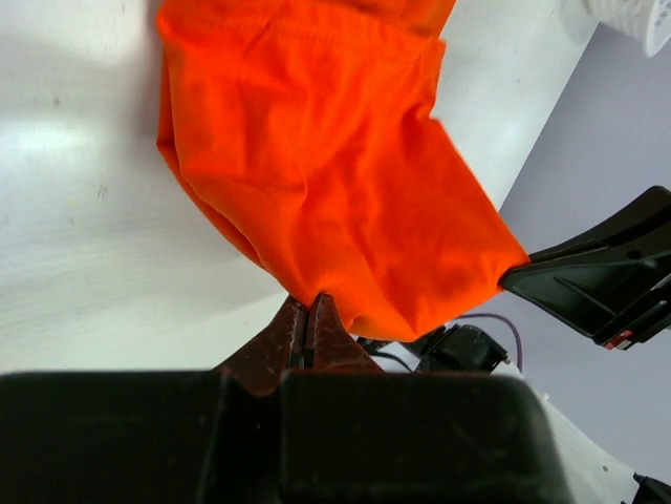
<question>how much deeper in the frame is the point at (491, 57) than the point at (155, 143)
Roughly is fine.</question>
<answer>8 in</answer>
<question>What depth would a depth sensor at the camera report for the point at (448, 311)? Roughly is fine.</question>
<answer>10 in</answer>
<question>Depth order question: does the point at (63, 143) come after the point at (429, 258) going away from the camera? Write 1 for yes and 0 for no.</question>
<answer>0</answer>
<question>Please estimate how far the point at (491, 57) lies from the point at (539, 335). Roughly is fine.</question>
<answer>22 in</answer>
